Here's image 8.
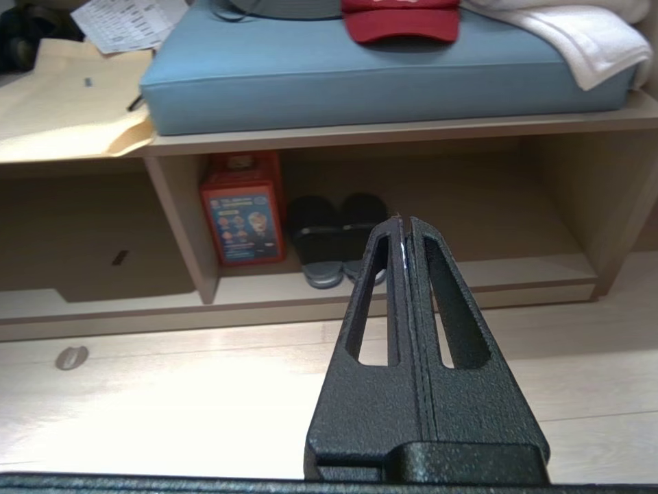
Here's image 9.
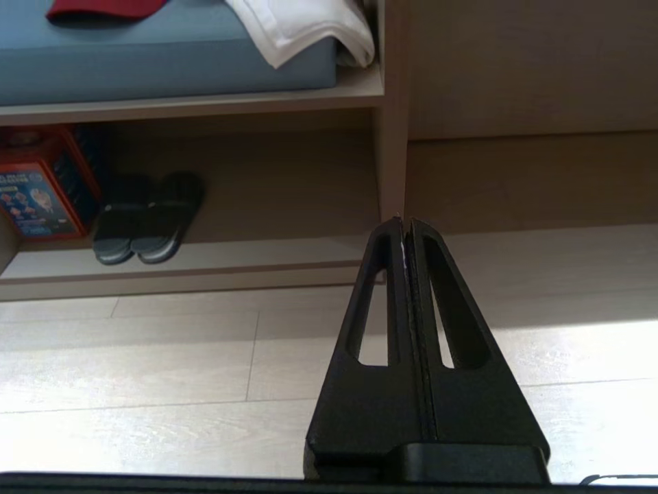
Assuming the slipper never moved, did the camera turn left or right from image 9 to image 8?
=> left
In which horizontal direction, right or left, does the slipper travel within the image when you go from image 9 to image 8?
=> right
